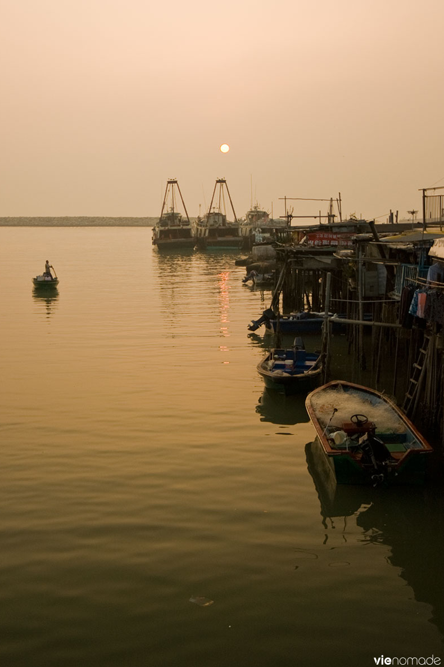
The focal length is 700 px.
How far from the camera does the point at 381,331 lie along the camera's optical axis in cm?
2027

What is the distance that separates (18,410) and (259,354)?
1048 centimetres

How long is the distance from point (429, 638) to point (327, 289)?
1221 cm

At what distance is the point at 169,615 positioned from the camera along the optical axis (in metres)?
8.93

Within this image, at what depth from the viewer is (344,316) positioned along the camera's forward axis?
1147 inches

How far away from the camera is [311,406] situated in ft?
51.7

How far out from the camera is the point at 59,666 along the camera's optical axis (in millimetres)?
8009

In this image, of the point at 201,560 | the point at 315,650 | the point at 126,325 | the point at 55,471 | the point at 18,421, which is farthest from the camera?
the point at 126,325

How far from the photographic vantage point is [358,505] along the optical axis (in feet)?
40.6

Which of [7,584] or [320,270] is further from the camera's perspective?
[320,270]

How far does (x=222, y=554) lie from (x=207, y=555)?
23 centimetres

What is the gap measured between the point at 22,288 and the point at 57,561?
44611 millimetres

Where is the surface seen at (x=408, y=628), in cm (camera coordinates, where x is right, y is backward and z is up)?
(232, -874, -367)

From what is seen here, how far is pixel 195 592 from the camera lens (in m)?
9.45

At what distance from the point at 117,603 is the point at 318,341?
66.6 ft

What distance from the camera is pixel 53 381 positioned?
21544 mm

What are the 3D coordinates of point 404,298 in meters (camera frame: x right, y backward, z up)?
(4.41, -16.88, 0.83)

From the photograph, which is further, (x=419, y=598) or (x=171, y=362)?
(x=171, y=362)

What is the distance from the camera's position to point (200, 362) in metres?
24.3

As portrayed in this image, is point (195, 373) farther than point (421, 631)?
Yes

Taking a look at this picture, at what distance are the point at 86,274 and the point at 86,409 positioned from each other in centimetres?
5167

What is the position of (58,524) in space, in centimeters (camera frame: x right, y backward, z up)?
(-266, -1141, -312)

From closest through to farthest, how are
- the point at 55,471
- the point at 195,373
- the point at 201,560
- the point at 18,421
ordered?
1. the point at 201,560
2. the point at 55,471
3. the point at 18,421
4. the point at 195,373
